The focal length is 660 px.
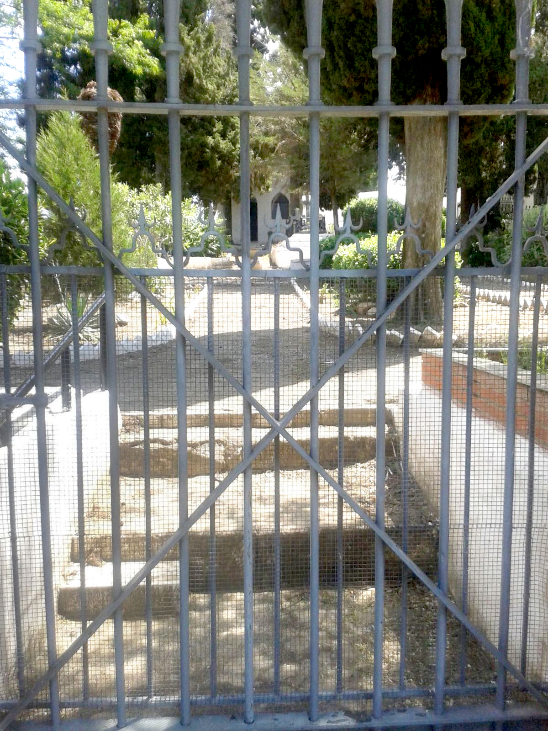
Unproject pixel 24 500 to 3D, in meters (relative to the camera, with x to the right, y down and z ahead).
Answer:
(-1.10, 0.59, 2.92)

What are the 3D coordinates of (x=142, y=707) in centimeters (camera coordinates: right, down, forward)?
(-53, 137, 266)

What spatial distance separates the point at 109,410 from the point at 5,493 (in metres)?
0.94

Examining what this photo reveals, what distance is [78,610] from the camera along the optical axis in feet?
12.4

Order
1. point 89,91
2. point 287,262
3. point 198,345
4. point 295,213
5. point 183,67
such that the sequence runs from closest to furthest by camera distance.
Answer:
1. point 198,345
2. point 295,213
3. point 89,91
4. point 287,262
5. point 183,67

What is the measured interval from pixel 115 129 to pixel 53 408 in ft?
6.49

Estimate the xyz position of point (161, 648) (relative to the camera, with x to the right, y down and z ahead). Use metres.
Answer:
(-0.61, 1.54, 3.61)

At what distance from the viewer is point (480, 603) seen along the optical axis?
338 cm

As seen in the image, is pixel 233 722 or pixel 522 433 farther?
pixel 522 433

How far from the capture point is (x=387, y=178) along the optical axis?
258 centimetres

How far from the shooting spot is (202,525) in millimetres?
4395

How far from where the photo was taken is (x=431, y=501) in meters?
4.05

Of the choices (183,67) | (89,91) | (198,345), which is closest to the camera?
(198,345)

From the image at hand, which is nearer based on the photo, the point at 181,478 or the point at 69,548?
the point at 181,478

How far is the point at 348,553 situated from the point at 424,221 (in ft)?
21.2

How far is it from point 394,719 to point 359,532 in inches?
71.8

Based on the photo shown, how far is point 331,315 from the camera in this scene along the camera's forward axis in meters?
4.54

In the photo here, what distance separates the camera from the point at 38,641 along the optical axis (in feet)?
10.5

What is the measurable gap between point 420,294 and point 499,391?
31.5 inches

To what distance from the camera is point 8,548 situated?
2973 millimetres

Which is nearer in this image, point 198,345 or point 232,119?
point 198,345

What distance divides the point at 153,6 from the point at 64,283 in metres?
24.8

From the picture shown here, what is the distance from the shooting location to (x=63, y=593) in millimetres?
3760
